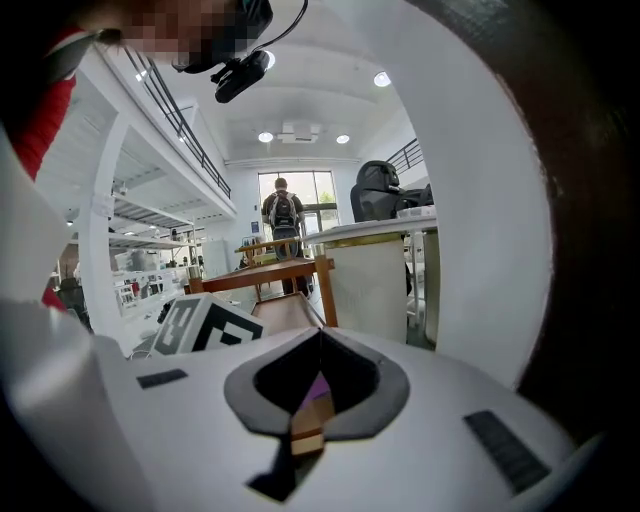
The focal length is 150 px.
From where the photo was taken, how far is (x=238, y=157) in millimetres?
4599

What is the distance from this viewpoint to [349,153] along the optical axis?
551.8cm

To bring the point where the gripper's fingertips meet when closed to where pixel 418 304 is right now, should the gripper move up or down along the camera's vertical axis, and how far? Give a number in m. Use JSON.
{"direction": "down", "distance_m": 0.359}

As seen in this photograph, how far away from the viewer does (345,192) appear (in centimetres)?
582.3

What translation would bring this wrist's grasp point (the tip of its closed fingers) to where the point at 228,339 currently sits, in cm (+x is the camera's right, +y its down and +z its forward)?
(-7.4, 2.1, 0.3)

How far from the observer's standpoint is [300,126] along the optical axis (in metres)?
4.013

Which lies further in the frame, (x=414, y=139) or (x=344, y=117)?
(x=344, y=117)

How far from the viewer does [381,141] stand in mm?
4328

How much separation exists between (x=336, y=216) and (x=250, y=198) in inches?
131.72

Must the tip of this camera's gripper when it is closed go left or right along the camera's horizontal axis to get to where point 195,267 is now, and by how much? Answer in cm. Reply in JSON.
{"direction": "left", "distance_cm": 19.2}

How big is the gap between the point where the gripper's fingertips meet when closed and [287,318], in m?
0.542

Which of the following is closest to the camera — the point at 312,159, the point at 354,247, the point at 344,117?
the point at 354,247

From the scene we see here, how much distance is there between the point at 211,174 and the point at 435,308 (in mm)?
5167

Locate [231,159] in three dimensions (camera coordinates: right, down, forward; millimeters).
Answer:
(-3328, -3512, 4569)

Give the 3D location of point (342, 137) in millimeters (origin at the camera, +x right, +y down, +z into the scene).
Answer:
(745, -4154, 4564)

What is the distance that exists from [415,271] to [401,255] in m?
0.776

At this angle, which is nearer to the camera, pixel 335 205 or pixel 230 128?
pixel 230 128

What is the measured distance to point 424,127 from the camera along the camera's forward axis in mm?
110

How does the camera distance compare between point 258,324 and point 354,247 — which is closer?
point 258,324

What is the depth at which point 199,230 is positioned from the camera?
4.420 meters

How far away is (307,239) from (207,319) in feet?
1.064

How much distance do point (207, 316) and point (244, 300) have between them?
260.9 centimetres

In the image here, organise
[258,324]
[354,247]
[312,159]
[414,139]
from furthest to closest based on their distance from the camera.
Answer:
[312,159], [414,139], [354,247], [258,324]

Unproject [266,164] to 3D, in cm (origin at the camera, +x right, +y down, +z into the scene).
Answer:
(-207.4, -339.2, 503.1)

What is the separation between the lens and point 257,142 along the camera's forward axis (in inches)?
167.99

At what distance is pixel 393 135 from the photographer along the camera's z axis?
3793 mm

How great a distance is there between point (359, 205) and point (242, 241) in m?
5.130
